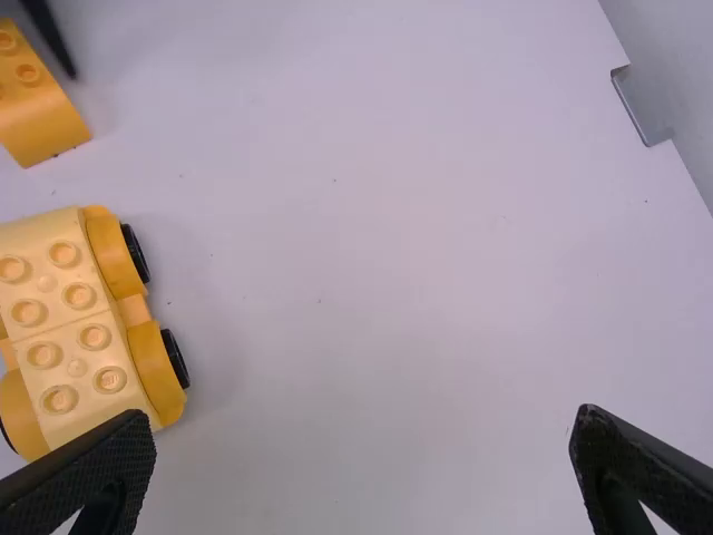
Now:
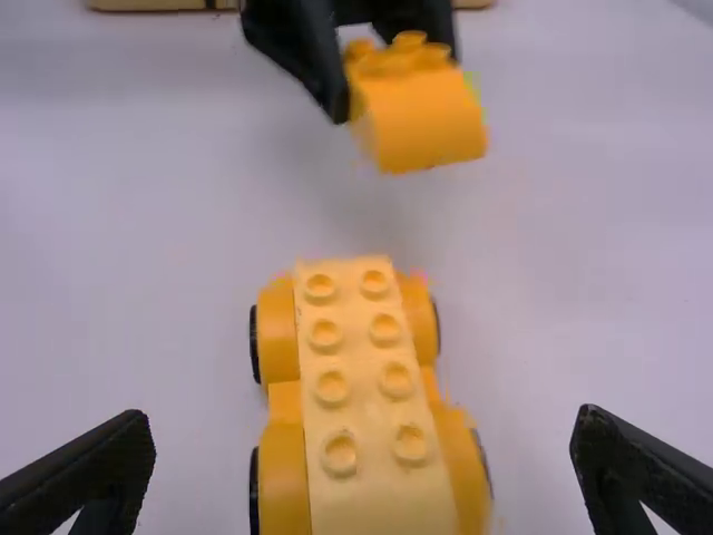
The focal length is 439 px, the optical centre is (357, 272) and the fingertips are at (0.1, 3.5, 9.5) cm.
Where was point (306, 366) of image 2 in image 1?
[16, 341]
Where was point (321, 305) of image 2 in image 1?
[17, 284]
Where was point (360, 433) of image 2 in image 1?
[69, 381]
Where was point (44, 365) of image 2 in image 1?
out of view
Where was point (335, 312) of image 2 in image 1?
[31, 289]
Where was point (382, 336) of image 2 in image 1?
[75, 305]
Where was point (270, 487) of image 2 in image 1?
[12, 420]
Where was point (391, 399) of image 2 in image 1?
[91, 351]
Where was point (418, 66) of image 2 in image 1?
[26, 81]
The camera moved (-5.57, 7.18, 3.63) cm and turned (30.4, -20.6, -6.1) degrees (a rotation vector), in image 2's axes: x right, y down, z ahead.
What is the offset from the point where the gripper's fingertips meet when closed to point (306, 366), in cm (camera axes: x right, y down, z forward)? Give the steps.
Match in image 1: (16, 341)
Lens distortion: small
Corrected for the turn = (16, 341) rotated by (-30.4, 20.6, 6.1) degrees = (163, 552)
Parallax in y = 552 - 366 = 186 px
Pixels from centre = 552 - 272 = 280 px
Depth = (focal length * move down - pixels from centre * move ahead) / parallax = (439 * 7.18 - 280 * 3.63) / 186 = (3152.02 - 1016.4) / 186 = 2135.62 / 186 = 11.5 cm
Right of the camera = (x - centre x) * depth / focal length = (306 - 357) * 11.5 / 439 = -1.3 cm
Down from the camera = (y - centre y) * depth / focal length = (366 - 272) * 11.5 / 439 = 2.5 cm
From the fingertips = (right, down, depth) - fingertips = (-1.3, 2.5, 11.5) - (0.1, 3.5, 9.5) = (-1.4, -1.0, 2.0) cm
Is that point where the fingertips would close? no
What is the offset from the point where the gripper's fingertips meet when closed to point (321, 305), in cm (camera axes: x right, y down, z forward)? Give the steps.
Match in image 1: (17, 284)
Lens distortion: small
Corrected for the turn = (17, 284) rotated by (-30.4, 20.6, 6.1) degrees = (185, 490)
Parallax in y = 490 - 305 = 185 px
Pixels from centre = 490 - 272 = 218 px
Depth = (focal length * move down - pixels from centre * move ahead) / parallax = (439 * 7.18 - 218 * 3.63) / 185 = (3152.02 - 791.34) / 185 = 2360.68 / 185 = 12.8 cm
Right of the camera = (x - centre x) * depth / focal length = (321 - 357) * 12.8 / 439 = -1.0 cm
Down from the camera = (y - centre y) * depth / focal length = (305 - 272) * 12.8 / 439 = 1.0 cm
From the fingertips = (right, down, depth) - fingertips = (-1.0, 1.0, 12.8) - (0.1, 3.5, 9.5) = (-1.1, -2.5, 3.3) cm
Is that point where the fingertips would close? no
